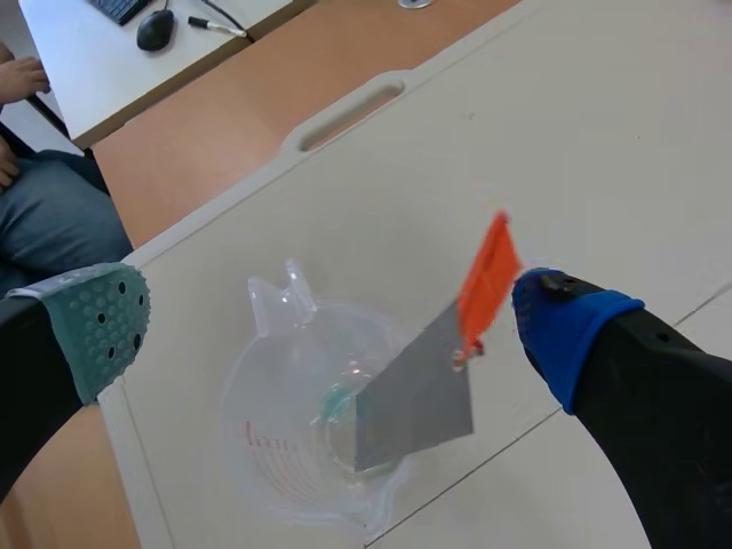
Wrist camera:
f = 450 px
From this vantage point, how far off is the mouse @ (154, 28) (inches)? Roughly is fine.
The camera is separated from the mouse @ (154, 28) by 32 inches.
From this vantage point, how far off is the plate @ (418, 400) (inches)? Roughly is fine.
The camera is separated from the plate @ (418, 400) by 7 inches.
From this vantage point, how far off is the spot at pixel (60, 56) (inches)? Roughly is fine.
The camera is separated from the spot at pixel (60, 56) by 34 inches.
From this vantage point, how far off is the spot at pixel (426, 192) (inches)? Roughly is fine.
The camera is separated from the spot at pixel (426, 192) by 13 inches.
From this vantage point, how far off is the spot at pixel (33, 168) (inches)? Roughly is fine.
The camera is separated from the spot at pixel (33, 168) by 39 inches.
